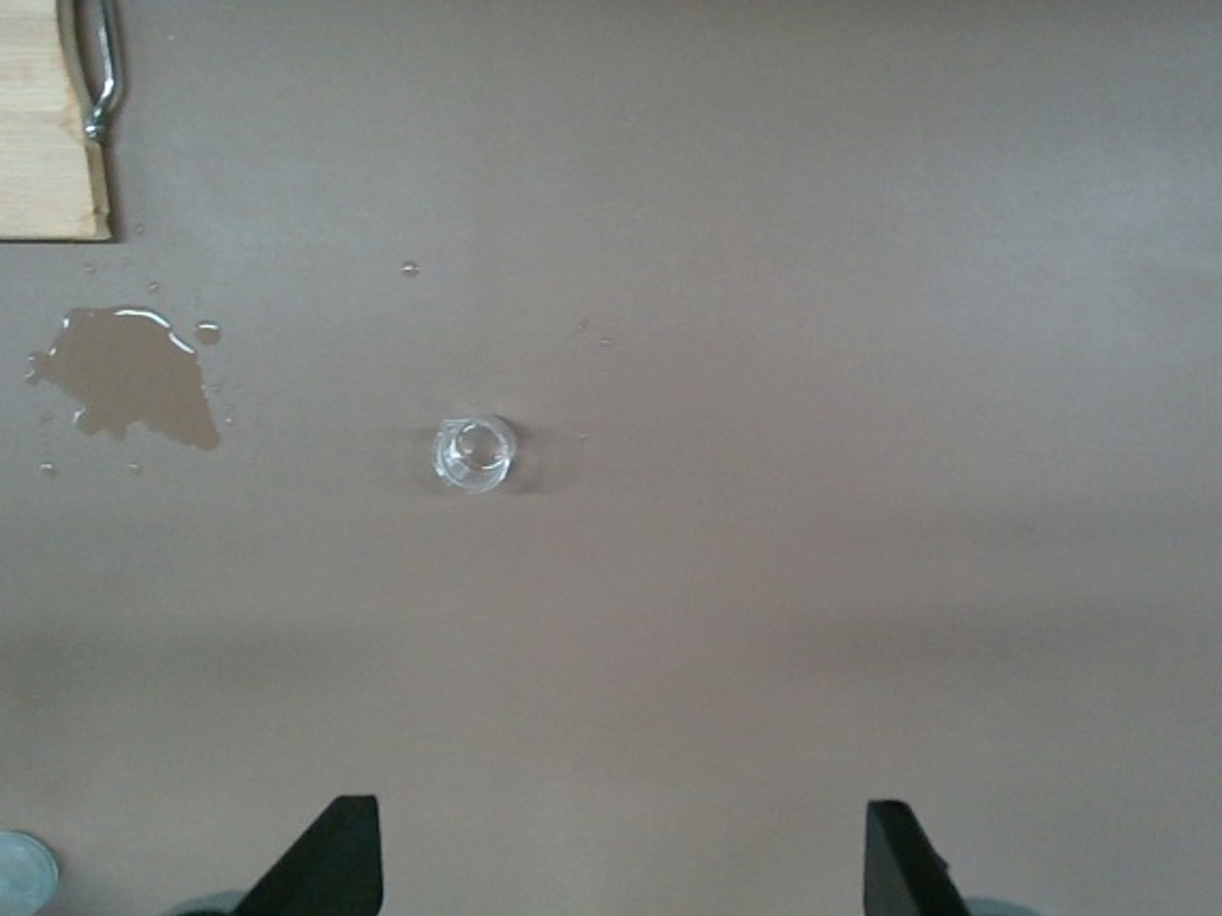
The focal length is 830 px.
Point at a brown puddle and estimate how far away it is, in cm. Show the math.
Pixel: (133, 373)
Endpoints: (30, 361), (202, 382)
Apparent span = √((202 - 30)² + (382 - 361)²) = 173 px
True span ≈ 11.7 cm
Depth = focal length × true span / apparent span = 830 × 11.7 / 173 = 56.1 cm
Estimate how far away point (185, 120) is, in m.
0.539
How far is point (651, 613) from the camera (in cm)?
62.7
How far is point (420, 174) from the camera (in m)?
0.553
